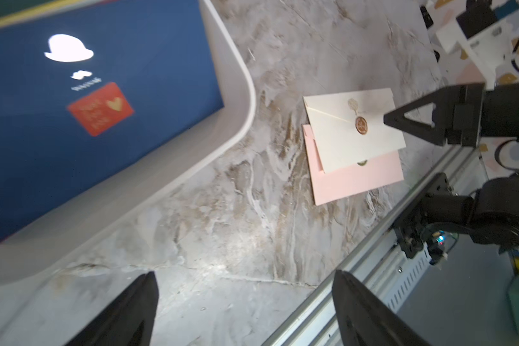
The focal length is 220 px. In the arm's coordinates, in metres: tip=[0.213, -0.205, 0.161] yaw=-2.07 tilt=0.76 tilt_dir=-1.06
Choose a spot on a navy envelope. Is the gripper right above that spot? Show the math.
Navy envelope: pixel (42, 148)
Spot straight below the gripper: (181, 232)
Error right in the image ≈ -0.106 m
Error up in the image ≈ 0.067 m
Image right, in the arm's axes = (cos(yaw), sin(yaw)) = (cos(-2.07), sin(-2.07)) = (-0.479, -0.878)
Image up, in the arm's axes = (-sin(yaw), cos(yaw)) = (0.878, -0.479)
Move = error right × image right + error up × image up = -0.106 × (-0.479, -0.878) + 0.067 × (0.878, -0.479) = (0.110, 0.061) m
Goal = tip + move = (0.213, -0.205) + (0.110, 0.061) = (0.323, -0.144) m
Length of the move = √(0.110² + 0.061²) = 0.126 m
Lined up (within 0.02 m)? 0.126 ≥ 0.02, so no
